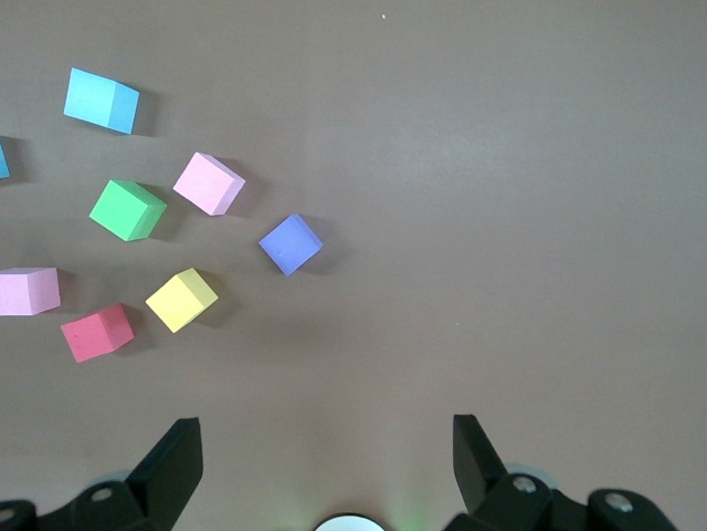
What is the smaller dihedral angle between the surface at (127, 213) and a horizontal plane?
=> 3°
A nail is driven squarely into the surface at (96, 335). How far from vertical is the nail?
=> 1°
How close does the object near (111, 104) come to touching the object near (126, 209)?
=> 6.8 cm
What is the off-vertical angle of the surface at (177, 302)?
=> 90°
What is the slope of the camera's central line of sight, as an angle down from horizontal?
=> 81°
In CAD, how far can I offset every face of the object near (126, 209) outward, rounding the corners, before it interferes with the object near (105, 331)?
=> 10.9 cm
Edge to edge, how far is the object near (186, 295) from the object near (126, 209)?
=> 7.2 cm
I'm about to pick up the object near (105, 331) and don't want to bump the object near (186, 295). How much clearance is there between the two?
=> 6.6 cm
